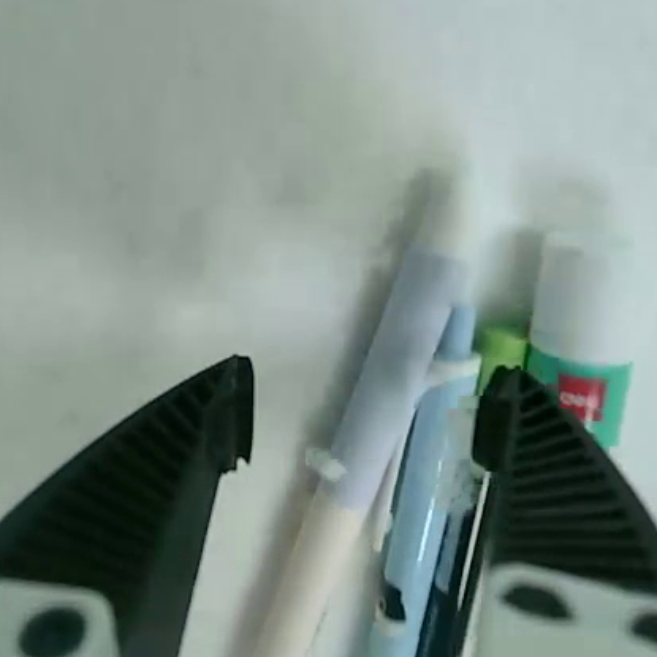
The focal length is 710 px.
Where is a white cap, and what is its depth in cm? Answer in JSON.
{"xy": [584, 304], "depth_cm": 19.0}
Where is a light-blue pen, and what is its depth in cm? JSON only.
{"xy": [432, 456], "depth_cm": 20.1}
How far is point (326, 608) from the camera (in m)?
0.219
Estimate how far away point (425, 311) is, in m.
0.195
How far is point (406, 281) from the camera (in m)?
0.198
